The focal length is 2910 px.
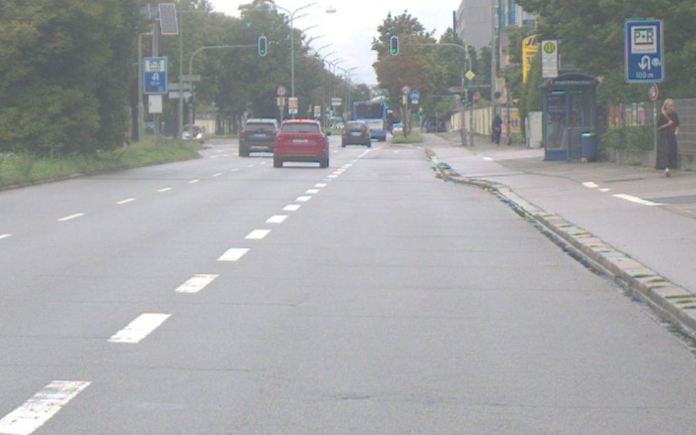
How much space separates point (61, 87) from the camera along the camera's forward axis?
261 feet

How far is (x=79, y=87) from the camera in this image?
7953 cm

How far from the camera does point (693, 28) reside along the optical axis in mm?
72736

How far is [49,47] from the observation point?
259ft

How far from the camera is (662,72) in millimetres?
73287

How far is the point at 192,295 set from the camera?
25.8 m

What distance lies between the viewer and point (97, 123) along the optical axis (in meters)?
78.7
